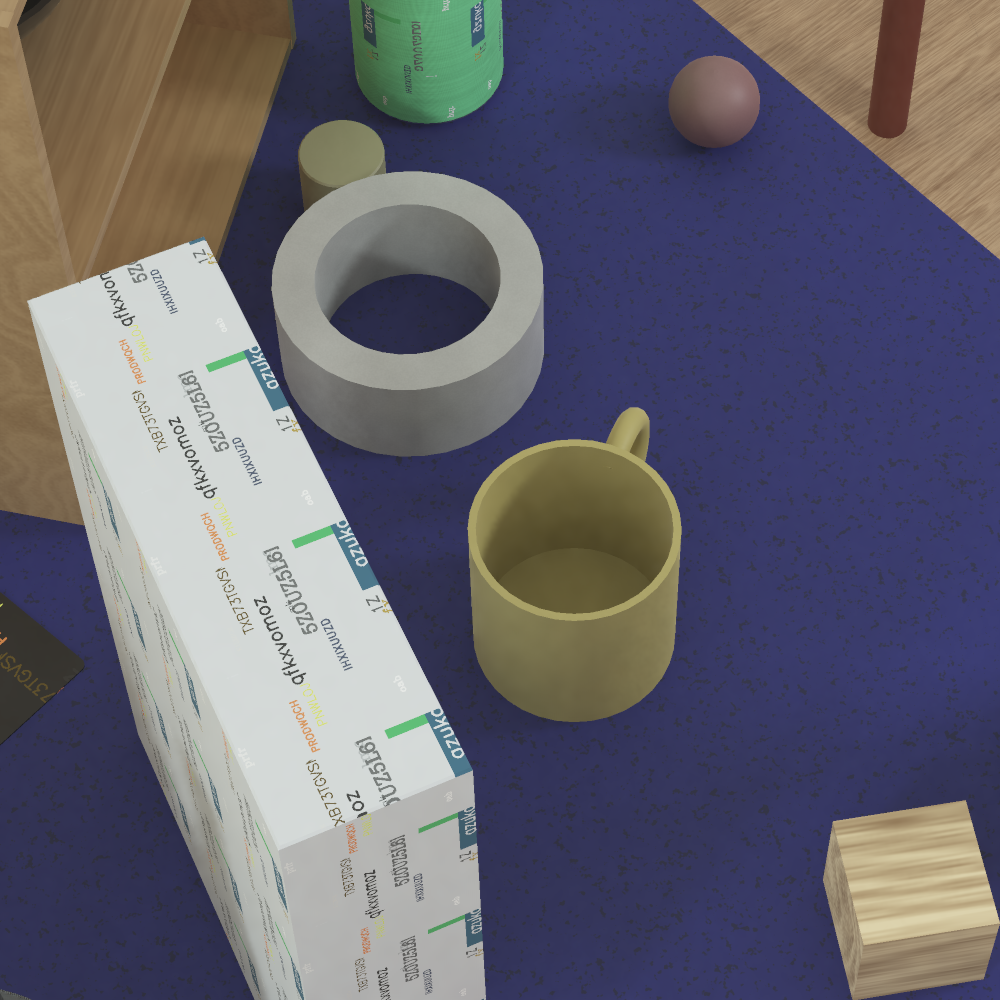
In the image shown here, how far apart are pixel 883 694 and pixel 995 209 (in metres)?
0.983

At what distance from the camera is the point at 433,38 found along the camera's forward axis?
4.177ft

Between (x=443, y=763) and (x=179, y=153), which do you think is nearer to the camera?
(x=443, y=763)

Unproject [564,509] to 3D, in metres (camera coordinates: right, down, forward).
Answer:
(0.025, 0.004, 1.177)

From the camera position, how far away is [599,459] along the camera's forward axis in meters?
1.145

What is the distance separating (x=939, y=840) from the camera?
1.080m

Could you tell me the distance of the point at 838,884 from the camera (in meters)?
1.093

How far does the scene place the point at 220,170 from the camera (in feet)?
4.285

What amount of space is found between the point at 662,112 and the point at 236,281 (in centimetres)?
20.5

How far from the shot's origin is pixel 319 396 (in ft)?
4.000

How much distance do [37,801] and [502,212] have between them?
0.307 metres

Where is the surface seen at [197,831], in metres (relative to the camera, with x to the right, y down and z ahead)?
(-0.107, 0.118, 1.065)

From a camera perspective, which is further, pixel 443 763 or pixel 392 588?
pixel 392 588

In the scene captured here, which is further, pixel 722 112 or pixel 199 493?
pixel 722 112

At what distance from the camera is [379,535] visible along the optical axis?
121.2cm

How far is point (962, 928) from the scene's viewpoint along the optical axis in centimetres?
106.2

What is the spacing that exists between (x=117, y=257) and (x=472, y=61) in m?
0.175
